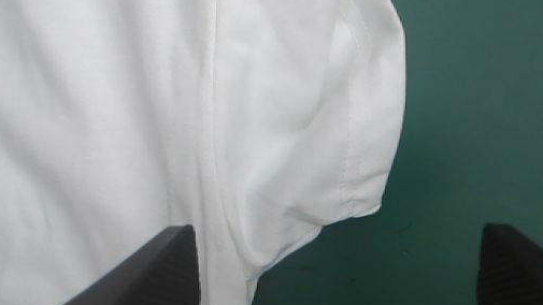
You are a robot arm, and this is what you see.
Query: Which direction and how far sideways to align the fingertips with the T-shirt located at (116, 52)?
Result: left: 88 millimeters
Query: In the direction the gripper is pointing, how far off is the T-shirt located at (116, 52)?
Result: 110 millimeters
